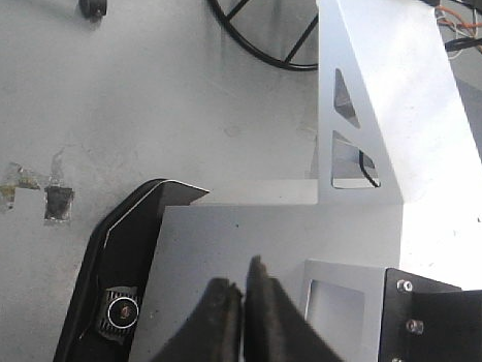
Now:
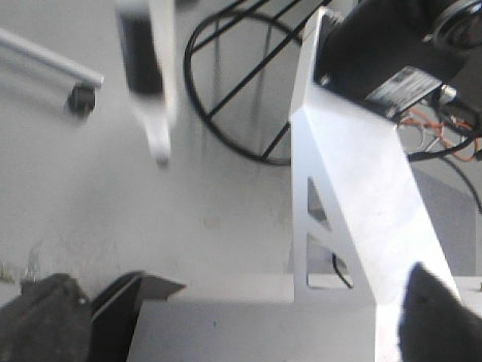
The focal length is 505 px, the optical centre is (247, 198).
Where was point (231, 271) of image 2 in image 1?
[253, 180]
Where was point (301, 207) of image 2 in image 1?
[328, 103]
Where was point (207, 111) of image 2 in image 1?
[225, 12]
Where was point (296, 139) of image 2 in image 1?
[324, 24]
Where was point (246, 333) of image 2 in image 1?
[269, 234]
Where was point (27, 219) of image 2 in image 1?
[47, 127]
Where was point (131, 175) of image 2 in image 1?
[149, 82]
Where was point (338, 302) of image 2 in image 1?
[363, 202]
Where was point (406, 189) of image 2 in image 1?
[441, 81]
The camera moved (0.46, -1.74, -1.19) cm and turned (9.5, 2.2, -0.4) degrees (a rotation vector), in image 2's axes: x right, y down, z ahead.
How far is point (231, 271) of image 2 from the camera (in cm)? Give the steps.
In image 1: (253, 180)
Lens distortion: small
With the camera's turn undone = (253, 180) rotated by (-9.5, -2.2, 0.4) degrees = (233, 264)
Parallax in y = 264 − 271 = -7 px, too small to triangulate
Depth by eye ≈ 119.1 cm
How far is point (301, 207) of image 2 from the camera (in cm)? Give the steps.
In image 1: (328, 103)
Lens distortion: small
With the camera's turn undone = (328, 103) rotated by (-9.5, -2.2, 0.4) degrees = (307, 189)
Parallax in y = 189 − 207 = -18 px
Pixels from centre = 189 − 198 = -9 px
Depth = (focal length × move down − pixels from centre × move ahead) ÷ parallax = (505 × (-1.74) − (-9) × (-1.19)) ÷ (-18) = (-878.7 − 10.71) ÷ (-18) = -889.41 ÷ (-18) = 49.4 cm
